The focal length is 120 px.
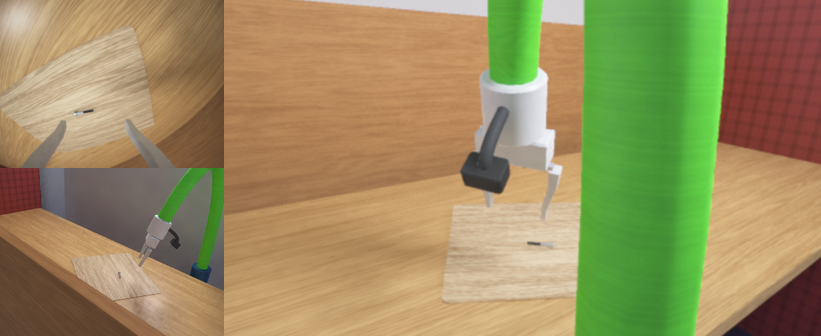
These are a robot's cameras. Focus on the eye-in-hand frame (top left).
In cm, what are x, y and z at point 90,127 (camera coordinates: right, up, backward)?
(-5.5, -11.6, -29.6)

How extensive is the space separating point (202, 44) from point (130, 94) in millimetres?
212

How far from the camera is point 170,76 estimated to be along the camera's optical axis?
0.249 metres

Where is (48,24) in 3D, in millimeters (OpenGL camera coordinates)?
(-92, 88, -144)

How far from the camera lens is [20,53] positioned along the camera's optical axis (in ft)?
0.510

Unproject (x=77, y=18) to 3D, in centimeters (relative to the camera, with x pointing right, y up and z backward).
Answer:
(-4.7, 9.6, -15.0)

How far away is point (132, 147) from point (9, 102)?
44.8cm

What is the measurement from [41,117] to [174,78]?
33.1cm

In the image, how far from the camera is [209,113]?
1.388 feet

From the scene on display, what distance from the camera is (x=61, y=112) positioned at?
0.245 meters

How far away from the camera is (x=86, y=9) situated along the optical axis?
14.5 cm

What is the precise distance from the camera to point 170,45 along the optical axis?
8.07 inches

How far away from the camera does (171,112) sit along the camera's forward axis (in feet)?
1.115

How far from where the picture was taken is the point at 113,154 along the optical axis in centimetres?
45.1

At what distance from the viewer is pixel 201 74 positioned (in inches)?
10.76

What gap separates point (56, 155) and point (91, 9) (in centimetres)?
51.4
